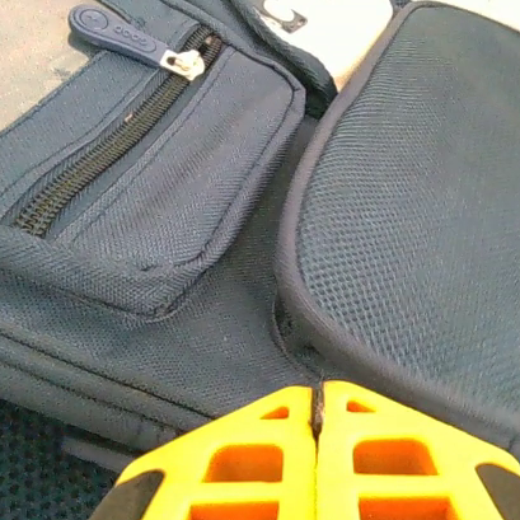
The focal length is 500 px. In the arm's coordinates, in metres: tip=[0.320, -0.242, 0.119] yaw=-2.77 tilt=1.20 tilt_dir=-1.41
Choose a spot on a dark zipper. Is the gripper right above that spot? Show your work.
Dark zipper: pixel (37, 216)
Going straight down, the gripper lands at: (265, 438)
Offset right in the image ≈ -0.060 m
Offset up in the image ≈ 0.041 m
Image right, in the arm's axes = (cos(yaw), sin(yaw)) = (cos(-2.77), sin(-2.77)) = (-0.932, -0.363)
Image up, in the arm's axes = (-sin(yaw), cos(yaw)) = (0.363, -0.932)
Move = offset right × image right + offset up × image up = -0.060 × (-0.932, -0.363) + 0.041 × (0.363, -0.932) = (0.071, -0.016) m
New position = tip + move = (0.320, -0.242) + (0.071, -0.016) = (0.391, -0.258) m
Distance to move = √(0.071² + (-0.016)²) = 0.073 m
Lined up (within 0.02 m)? 0.073 ≥ 0.02, so no
